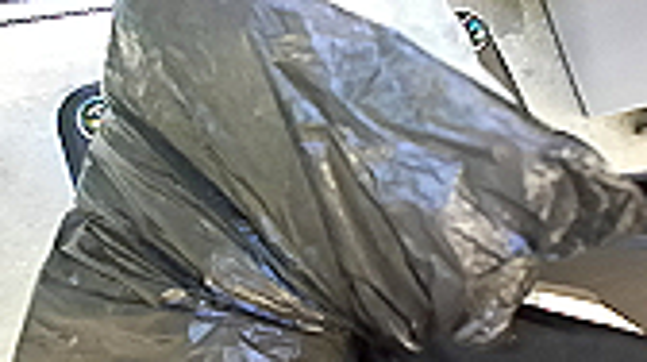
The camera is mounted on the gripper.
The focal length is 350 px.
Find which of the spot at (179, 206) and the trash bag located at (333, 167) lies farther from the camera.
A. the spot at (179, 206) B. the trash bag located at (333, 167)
A.

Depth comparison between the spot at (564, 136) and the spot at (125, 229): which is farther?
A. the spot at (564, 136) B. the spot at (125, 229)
B.

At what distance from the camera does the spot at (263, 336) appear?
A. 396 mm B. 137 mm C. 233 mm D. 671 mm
B.

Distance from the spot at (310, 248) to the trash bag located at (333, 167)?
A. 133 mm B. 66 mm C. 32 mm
C.

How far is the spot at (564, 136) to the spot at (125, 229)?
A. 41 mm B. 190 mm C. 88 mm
B.

